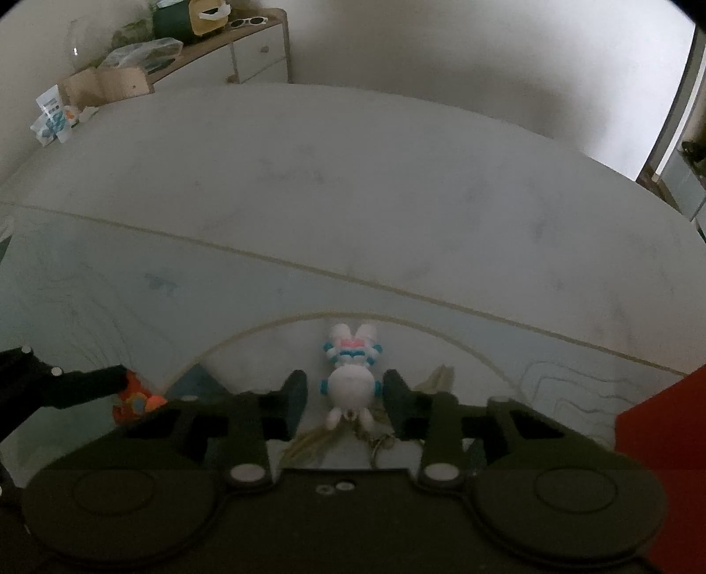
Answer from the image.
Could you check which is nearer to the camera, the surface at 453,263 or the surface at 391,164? Of the surface at 453,263 and the surface at 391,164, nearest the camera position is the surface at 453,263.
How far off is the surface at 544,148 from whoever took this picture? From the viewpoint of this photo, the surface at 544,148 is 12.1 inches away.
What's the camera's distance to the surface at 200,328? The image puts the surface at 200,328 at a depth of 7.5 inches.
